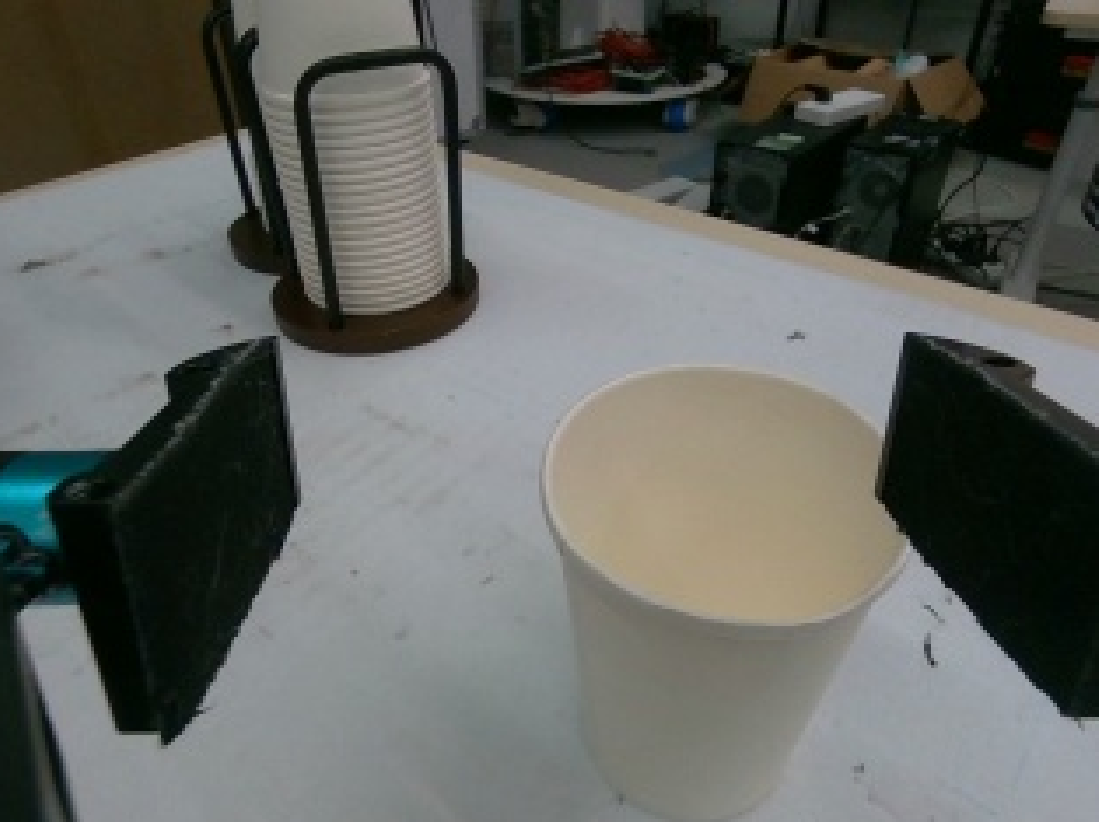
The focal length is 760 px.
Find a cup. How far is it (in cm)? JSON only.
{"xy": [726, 533], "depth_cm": 18.3}
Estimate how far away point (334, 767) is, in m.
0.197
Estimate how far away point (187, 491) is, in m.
0.075
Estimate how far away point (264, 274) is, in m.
0.439
